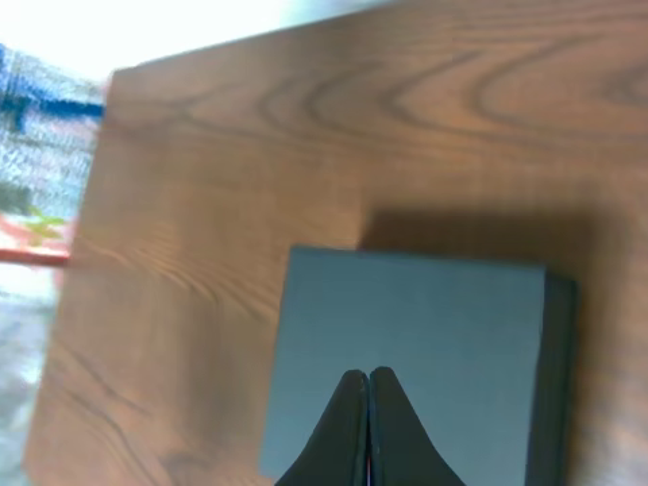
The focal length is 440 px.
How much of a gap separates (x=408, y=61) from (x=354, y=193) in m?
0.14

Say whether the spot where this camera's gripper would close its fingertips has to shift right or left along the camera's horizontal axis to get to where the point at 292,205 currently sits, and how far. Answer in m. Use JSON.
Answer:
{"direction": "left", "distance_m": 0.042}

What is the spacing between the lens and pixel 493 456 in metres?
0.23

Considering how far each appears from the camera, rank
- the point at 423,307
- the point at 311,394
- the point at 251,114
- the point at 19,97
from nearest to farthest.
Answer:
the point at 423,307 < the point at 311,394 < the point at 251,114 < the point at 19,97

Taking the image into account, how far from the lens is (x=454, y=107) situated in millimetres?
374

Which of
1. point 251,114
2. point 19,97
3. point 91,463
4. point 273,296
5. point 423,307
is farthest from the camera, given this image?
point 19,97

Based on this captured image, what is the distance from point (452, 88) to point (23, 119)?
2.726ft

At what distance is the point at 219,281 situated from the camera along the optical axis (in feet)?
1.84

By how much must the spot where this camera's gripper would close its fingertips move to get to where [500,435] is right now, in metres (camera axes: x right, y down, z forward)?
(0.089, 0.072, 0.138)

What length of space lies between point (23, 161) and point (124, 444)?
0.57m

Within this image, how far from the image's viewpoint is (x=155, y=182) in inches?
27.72

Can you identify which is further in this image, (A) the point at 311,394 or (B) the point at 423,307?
(A) the point at 311,394

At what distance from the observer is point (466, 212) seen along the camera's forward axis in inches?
13.92

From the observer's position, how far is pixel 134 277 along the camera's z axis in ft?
2.31

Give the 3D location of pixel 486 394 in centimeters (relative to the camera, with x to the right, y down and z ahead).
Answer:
(9.2, 8.6, 24.1)

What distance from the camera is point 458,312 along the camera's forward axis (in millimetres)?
259

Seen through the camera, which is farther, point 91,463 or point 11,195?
point 11,195

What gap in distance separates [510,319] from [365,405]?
0.627ft

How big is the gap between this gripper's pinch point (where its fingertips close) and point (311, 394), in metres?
0.24

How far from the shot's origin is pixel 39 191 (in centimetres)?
88.7

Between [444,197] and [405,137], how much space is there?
0.08 meters

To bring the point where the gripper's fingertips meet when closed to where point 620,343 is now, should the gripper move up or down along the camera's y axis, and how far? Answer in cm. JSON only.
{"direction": "down", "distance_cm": 3.1}

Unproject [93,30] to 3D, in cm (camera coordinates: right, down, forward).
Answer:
(-39.9, -37.2, 79.5)

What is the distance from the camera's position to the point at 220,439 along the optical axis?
51.6cm

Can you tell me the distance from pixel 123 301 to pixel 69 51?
0.53 m

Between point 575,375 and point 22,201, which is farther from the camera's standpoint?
point 22,201

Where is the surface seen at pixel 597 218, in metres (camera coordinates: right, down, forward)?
(0.190, -0.017, 0.287)
